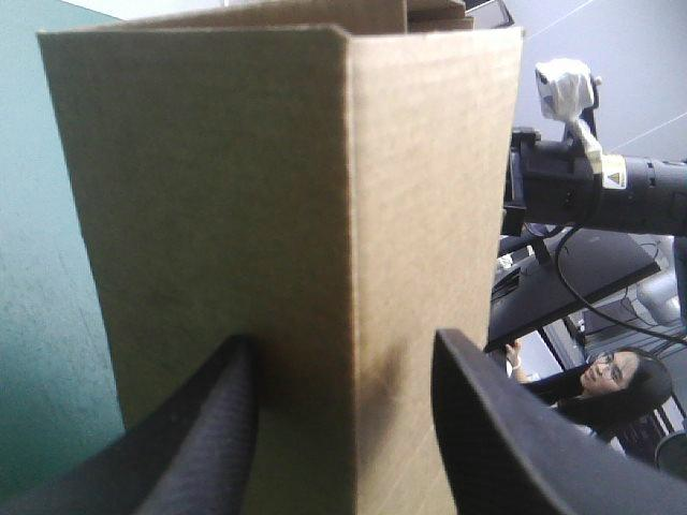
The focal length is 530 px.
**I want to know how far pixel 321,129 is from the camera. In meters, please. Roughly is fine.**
0.09 meters

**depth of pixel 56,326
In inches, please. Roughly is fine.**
16 inches

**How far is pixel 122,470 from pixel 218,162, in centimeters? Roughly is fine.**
5 centimeters

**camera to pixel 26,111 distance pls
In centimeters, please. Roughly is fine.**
49 centimeters

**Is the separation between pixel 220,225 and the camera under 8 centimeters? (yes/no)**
no

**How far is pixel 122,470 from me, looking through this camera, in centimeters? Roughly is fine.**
7 centimeters

